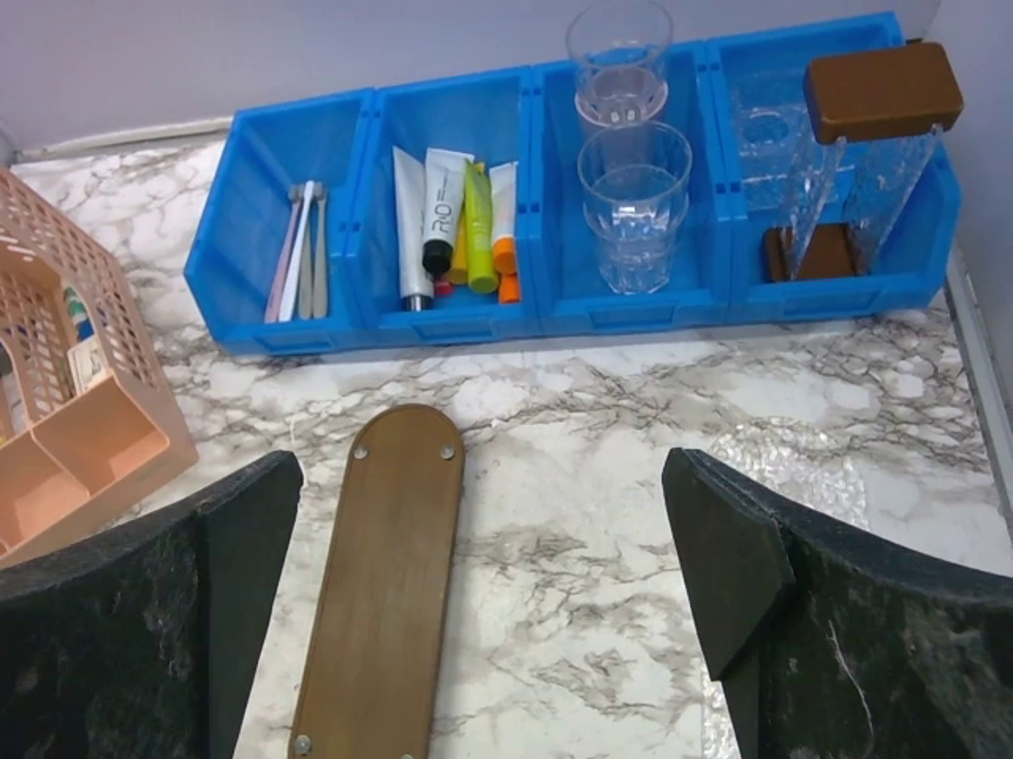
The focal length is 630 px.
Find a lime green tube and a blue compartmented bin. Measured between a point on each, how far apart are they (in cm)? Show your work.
Lime green tube: pixel (483, 280), depth ≈ 56.3 cm
Blue compartmented bin: pixel (477, 114), depth ≈ 60.4 cm
Gap across the image ≈ 16.9 cm
Depth gap = 60.4 - 56.3 = 4.1 cm
Distance = √(gap across the image² + depth gap²) = √(16.9² + 4.1²) = 17.4 cm
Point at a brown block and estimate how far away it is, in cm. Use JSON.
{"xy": [895, 90], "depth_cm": 37.2}
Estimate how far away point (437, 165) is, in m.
0.628
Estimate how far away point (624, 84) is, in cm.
49.8
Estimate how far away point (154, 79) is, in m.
0.769
